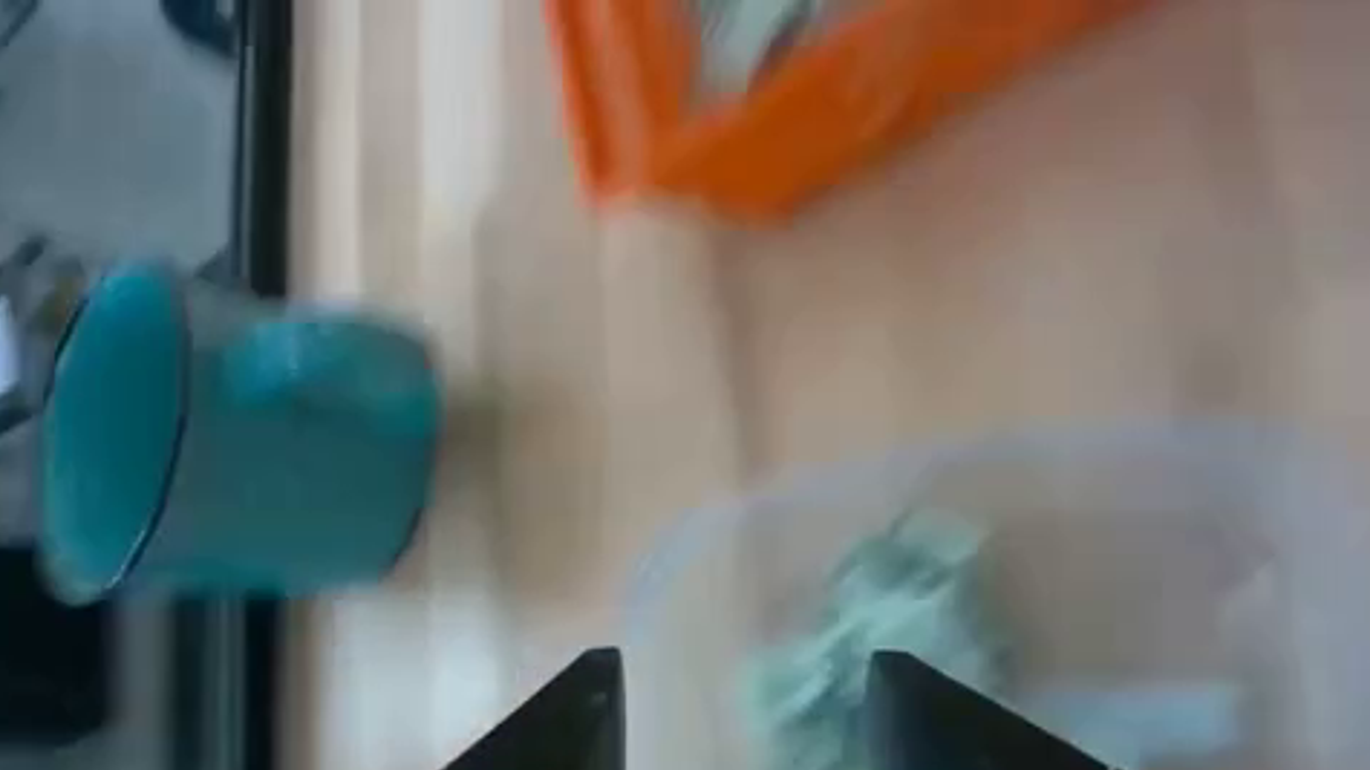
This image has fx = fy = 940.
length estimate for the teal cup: 14.1 cm
